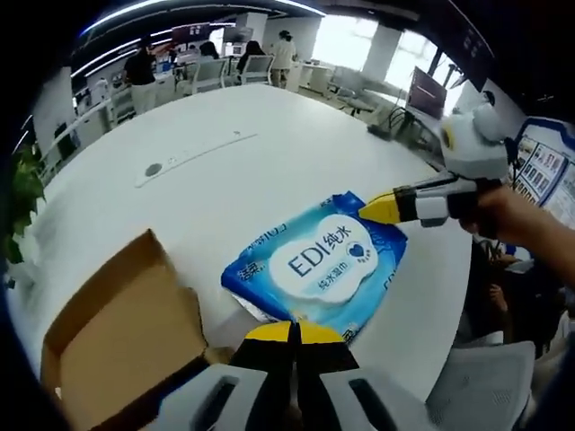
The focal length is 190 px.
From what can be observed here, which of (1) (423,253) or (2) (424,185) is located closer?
(2) (424,185)

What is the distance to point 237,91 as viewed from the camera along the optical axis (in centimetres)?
65.4

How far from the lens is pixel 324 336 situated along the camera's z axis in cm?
9.3

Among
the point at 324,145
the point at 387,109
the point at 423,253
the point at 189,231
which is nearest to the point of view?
the point at 189,231

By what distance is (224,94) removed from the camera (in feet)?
1.99

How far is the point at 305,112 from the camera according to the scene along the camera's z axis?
54.5 centimetres

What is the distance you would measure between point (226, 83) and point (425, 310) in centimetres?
297.9

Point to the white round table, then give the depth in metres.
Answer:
[225,180], 0.291 metres

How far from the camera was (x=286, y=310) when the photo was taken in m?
0.13

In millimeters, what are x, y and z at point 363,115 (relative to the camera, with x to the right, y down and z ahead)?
(982, -1741, 2248)

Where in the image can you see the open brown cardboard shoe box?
(118, 332)

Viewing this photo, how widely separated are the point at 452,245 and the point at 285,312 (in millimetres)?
381

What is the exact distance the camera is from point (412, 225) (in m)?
0.30

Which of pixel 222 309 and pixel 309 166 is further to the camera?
pixel 309 166

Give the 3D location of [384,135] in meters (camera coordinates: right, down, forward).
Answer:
(0.302, -0.338, 0.530)

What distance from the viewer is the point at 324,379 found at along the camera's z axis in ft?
0.17

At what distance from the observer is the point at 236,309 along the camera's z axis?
183mm

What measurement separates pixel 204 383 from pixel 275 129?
496mm

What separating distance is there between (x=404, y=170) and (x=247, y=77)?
8.579 ft
